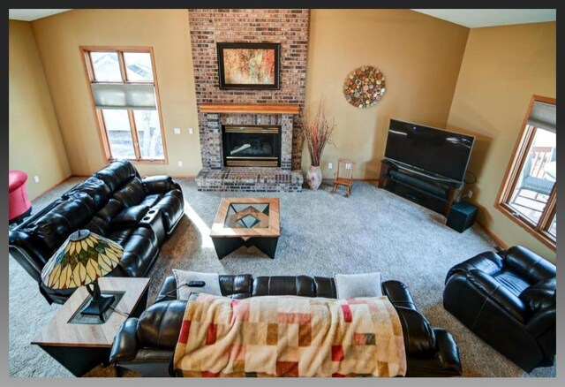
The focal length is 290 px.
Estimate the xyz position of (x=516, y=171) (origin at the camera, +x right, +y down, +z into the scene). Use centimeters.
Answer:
(322, -30, 406)

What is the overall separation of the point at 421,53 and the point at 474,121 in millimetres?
1470

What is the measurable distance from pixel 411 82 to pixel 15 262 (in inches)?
256

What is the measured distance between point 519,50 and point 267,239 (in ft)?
13.5

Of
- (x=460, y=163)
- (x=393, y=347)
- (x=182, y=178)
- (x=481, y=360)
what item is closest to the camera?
(x=393, y=347)

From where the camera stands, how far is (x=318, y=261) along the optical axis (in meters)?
3.68

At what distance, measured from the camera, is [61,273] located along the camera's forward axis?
5.91ft

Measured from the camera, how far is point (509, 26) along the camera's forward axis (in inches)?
157

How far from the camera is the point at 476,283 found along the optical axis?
2.69 metres

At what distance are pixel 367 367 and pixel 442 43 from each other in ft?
17.7

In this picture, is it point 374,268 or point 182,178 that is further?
point 182,178

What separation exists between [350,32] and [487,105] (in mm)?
2461

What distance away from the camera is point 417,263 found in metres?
3.71

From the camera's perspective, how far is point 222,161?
5.71 metres

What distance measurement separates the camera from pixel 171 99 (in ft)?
17.5

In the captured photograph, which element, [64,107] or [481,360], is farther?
[64,107]

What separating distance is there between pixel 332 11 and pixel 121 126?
14.3 ft

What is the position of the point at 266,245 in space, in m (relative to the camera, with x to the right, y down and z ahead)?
(-0.20, 0.64, 3.63)

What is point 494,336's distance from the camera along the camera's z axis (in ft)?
8.50

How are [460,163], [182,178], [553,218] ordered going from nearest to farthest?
[553,218], [460,163], [182,178]

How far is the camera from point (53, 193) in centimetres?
524

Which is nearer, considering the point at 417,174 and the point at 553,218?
the point at 553,218

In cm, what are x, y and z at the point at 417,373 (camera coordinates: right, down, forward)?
(74, 99, 162)
